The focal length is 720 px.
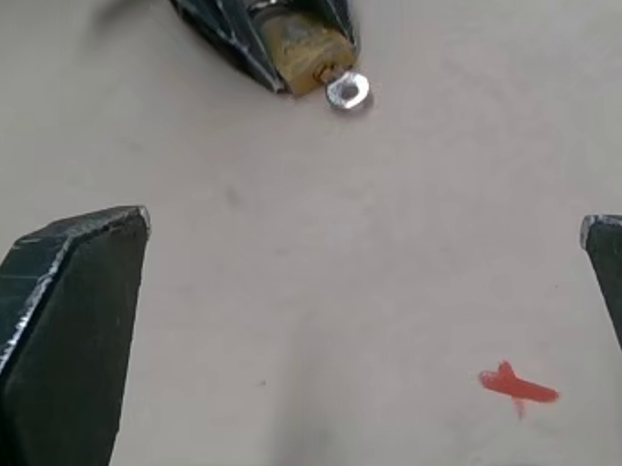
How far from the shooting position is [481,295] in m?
0.167

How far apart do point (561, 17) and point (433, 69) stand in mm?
44

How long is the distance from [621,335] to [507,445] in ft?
0.193

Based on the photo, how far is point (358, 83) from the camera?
21.1cm

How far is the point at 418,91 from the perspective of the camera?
0.677ft

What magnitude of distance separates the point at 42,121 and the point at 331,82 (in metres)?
0.091

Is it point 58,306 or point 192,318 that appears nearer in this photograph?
point 58,306

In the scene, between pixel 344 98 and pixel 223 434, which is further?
pixel 344 98

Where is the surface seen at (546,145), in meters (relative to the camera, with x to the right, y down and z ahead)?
(0.063, -0.023, 0.188)

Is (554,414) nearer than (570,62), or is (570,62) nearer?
(554,414)

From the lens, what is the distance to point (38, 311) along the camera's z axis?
2.62 inches

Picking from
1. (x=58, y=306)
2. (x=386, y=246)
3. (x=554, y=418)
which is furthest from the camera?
(x=386, y=246)

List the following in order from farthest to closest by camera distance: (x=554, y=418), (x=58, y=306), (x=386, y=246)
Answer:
(x=386, y=246) > (x=554, y=418) > (x=58, y=306)

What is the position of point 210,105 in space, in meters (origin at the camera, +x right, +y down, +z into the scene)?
(-0.030, -0.039, 0.215)

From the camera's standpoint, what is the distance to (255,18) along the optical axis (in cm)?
22.3

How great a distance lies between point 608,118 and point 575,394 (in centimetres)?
7.9

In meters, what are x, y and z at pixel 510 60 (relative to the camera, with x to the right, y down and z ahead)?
(0.059, -0.051, 0.208)

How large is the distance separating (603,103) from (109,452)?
0.161 metres

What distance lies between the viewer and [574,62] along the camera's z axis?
20.3 centimetres

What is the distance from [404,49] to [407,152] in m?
0.041

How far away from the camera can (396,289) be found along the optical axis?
17.2 centimetres

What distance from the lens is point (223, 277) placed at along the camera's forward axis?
0.182 metres

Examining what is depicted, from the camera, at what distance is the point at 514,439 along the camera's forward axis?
0.486 ft
